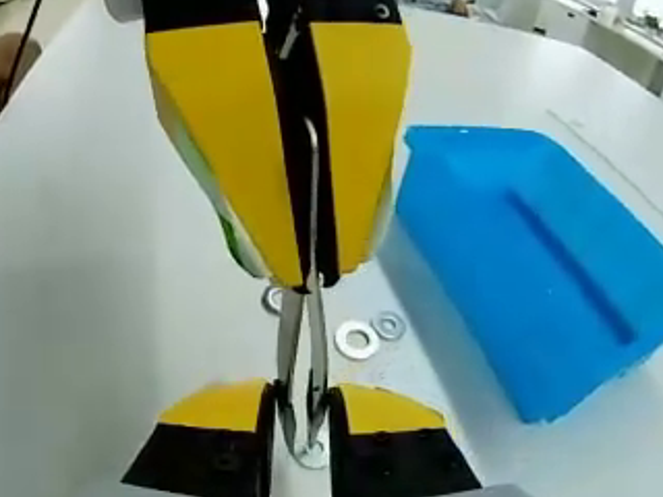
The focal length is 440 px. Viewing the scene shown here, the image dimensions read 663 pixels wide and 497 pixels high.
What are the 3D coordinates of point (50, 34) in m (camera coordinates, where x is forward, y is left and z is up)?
(2.189, 1.852, 1.357)

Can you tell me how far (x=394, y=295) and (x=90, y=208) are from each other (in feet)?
0.549

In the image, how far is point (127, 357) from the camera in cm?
15.8

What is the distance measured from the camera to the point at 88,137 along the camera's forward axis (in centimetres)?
25.7

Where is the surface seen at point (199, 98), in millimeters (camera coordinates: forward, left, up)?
(65, 21, 24)

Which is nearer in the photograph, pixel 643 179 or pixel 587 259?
pixel 587 259

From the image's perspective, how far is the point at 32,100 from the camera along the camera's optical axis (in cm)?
27.8

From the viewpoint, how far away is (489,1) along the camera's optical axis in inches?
75.17

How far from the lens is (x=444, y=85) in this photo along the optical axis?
45.3 cm

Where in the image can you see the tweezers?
(295, 355)

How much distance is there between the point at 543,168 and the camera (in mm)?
275

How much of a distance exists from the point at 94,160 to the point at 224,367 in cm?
16.3

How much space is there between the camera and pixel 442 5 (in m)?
2.028

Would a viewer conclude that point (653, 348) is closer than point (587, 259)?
Yes

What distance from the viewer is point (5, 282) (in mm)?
163

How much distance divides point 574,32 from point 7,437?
3.433 metres

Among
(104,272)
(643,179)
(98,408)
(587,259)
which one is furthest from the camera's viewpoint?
(643,179)

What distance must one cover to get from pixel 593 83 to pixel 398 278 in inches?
27.71
